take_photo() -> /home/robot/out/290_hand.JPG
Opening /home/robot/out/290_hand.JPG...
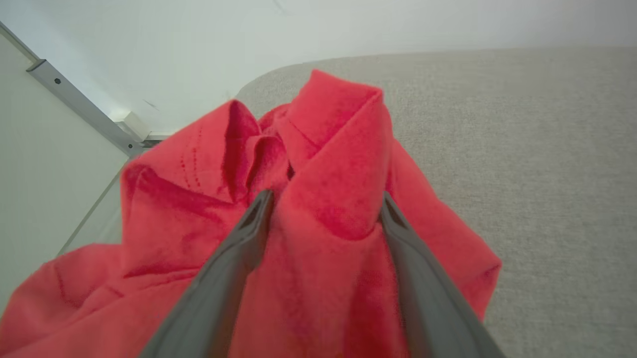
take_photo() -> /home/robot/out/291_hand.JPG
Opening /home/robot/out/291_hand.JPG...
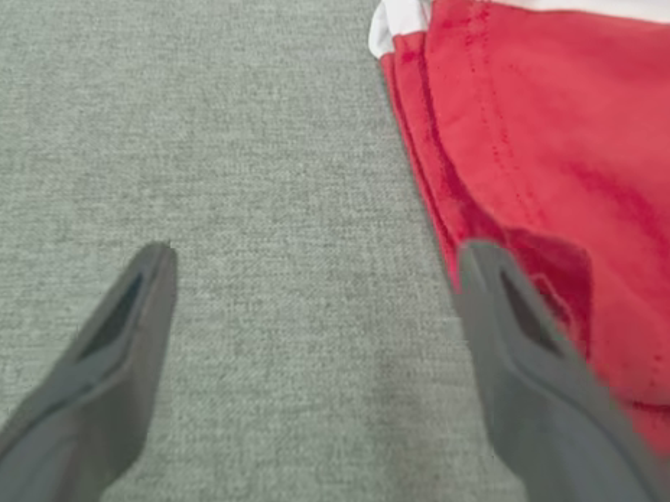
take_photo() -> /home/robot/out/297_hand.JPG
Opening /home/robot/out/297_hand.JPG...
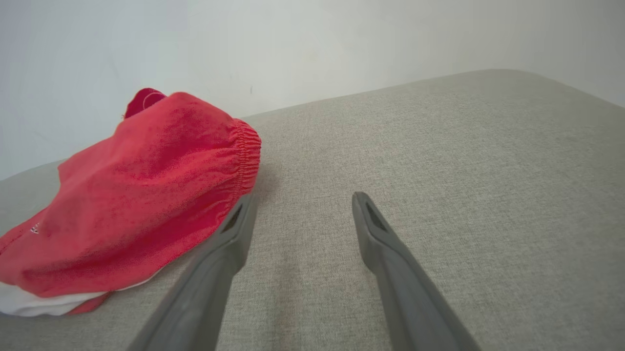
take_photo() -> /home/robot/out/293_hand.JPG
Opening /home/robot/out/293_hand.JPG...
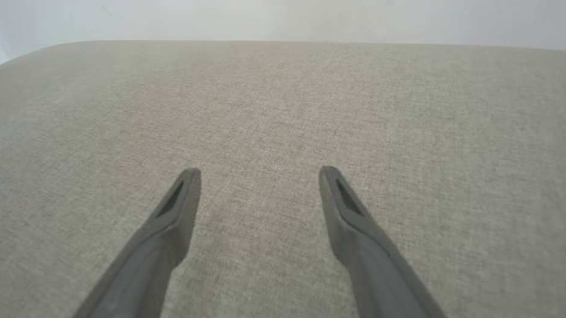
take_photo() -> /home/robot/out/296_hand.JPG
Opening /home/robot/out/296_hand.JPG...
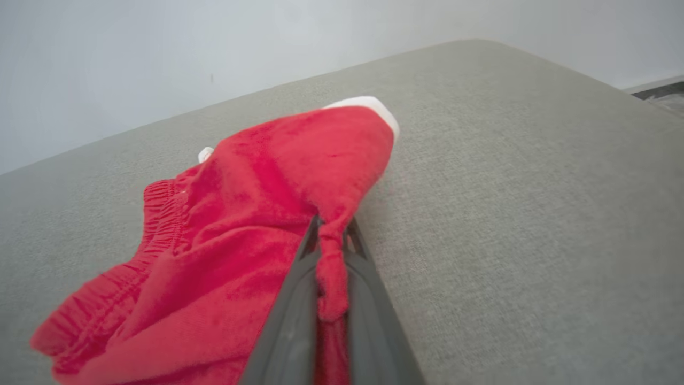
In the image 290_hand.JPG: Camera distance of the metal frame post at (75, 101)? 59.3 cm
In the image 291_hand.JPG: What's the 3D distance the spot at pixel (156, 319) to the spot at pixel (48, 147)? 11.0 cm
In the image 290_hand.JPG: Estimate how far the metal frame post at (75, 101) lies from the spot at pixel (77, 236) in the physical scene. 37.1 cm
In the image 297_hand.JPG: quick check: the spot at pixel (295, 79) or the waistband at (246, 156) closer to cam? the waistband at (246, 156)
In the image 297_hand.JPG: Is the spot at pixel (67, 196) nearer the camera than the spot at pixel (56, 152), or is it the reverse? the spot at pixel (67, 196)
